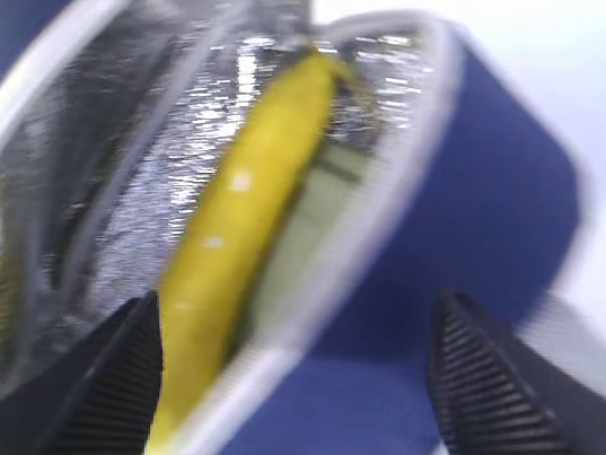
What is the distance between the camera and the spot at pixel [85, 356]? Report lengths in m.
about 0.091 m
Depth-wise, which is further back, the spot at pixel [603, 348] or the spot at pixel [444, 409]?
the spot at pixel [603, 348]
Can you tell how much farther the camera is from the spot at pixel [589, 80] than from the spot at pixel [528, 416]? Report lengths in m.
about 0.215 m
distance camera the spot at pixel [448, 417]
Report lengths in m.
about 0.109 m
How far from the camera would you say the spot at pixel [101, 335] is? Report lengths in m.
about 0.098 m
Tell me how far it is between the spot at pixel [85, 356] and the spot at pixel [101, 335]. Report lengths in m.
about 0.007 m
